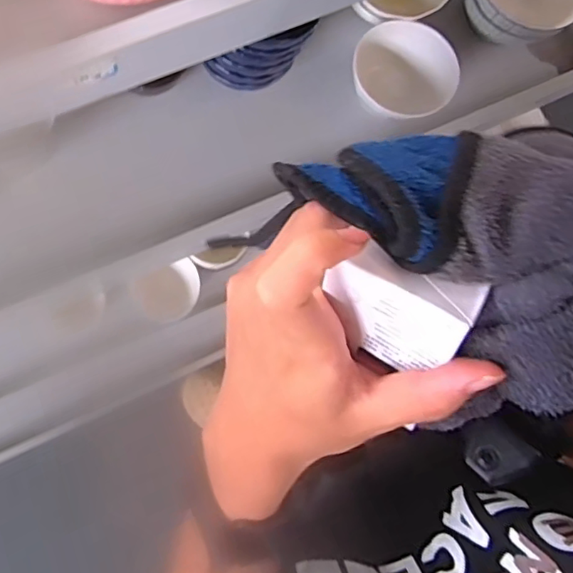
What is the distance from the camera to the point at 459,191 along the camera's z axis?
22.1cm

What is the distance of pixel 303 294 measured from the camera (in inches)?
8.35

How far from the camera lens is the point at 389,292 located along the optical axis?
22.9cm

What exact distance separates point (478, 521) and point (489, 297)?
7.68 inches

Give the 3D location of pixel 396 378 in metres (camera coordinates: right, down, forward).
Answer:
(0.041, 0.032, 0.252)

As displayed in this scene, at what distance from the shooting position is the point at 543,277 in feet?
0.712

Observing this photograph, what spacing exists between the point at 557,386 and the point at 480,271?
0.047m

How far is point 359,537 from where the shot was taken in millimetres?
412

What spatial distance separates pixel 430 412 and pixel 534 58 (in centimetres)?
62.1

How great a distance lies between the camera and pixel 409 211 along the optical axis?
21.1 cm

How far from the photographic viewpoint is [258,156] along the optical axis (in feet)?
2.746

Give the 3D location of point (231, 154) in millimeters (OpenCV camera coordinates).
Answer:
(-89, -214, 843)

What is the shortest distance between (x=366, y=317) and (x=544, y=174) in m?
0.087

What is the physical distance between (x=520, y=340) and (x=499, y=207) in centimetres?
4.7

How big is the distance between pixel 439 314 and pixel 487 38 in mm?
564

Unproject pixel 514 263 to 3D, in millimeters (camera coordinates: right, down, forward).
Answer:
(77, -12, 217)

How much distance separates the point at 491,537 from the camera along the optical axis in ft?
1.210

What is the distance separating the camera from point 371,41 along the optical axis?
0.609 metres
